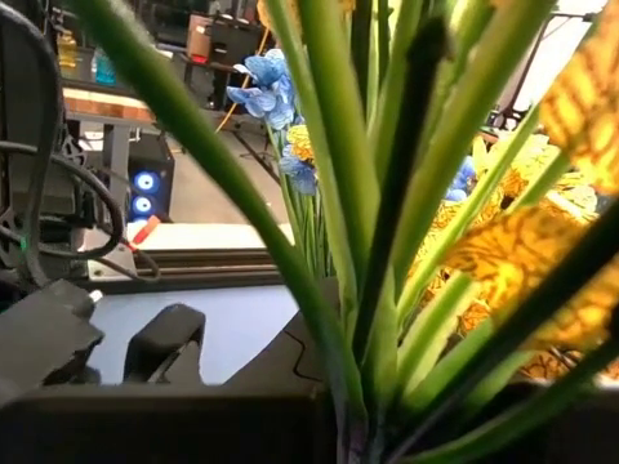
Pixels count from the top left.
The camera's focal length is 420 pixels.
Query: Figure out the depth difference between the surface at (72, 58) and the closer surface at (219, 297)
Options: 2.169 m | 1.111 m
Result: 1.111 m
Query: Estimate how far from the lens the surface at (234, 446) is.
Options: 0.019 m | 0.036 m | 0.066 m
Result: 0.036 m
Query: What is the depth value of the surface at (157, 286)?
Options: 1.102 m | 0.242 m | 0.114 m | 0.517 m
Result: 0.517 m
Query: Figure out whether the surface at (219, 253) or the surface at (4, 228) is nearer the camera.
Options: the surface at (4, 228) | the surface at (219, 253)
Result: the surface at (4, 228)
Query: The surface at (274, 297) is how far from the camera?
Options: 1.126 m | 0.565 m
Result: 0.565 m
